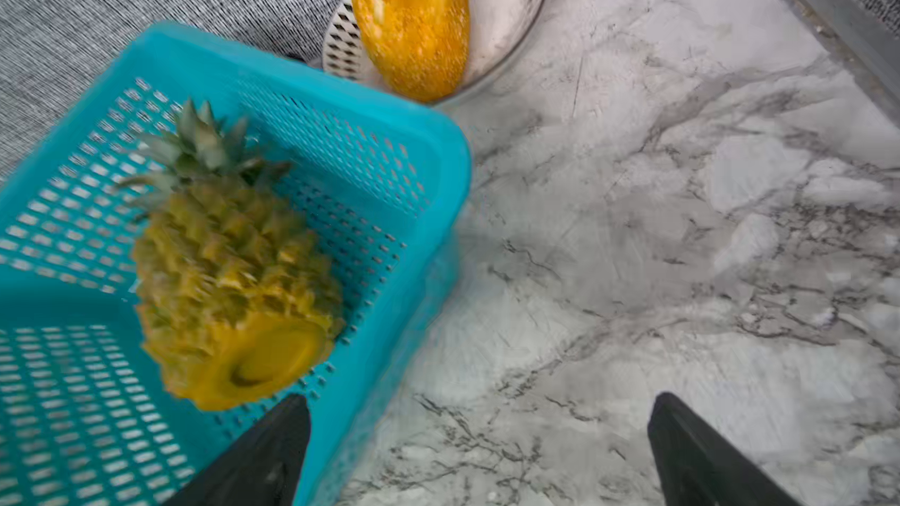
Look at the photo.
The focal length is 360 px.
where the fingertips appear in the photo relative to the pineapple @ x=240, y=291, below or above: below
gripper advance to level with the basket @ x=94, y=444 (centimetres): 6.2
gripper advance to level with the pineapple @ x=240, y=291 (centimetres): 7.5
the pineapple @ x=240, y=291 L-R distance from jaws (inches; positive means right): -4.6
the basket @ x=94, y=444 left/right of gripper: left
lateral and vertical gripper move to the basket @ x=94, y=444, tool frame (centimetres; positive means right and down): [-22.0, 11.2]
